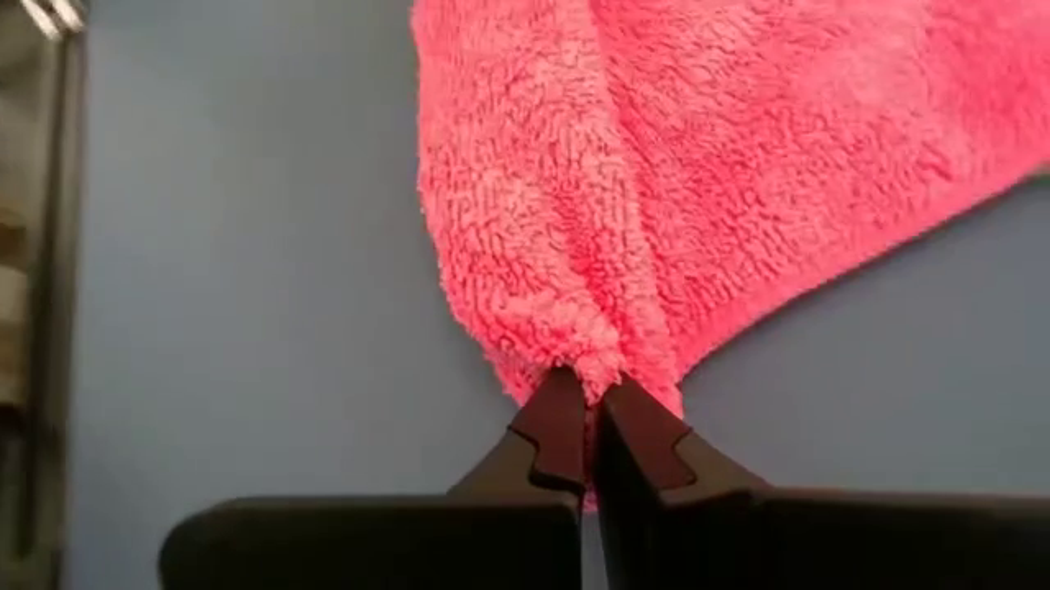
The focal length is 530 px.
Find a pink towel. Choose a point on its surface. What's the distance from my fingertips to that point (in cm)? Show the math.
Where the fingertips would meet: at (581, 388), depth ~ 10.9 cm
Pink towel: at (686, 149), depth ~ 13.7 cm
Ahead = object depth - fingertip depth = 13.7 - 10.9 = 2.8 cm
Right of the fingertips ~ 3.0 cm
Down from the fingertips ~ -5.7 cm
Distance = sqrt(ahead**2 + right**2 + down**2) = sqrt(2.8**2 + 3.0**2 + (-5.7)**2) = 7.0 cm
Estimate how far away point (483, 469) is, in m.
0.06
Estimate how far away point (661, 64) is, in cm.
14.8
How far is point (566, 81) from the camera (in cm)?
13.6
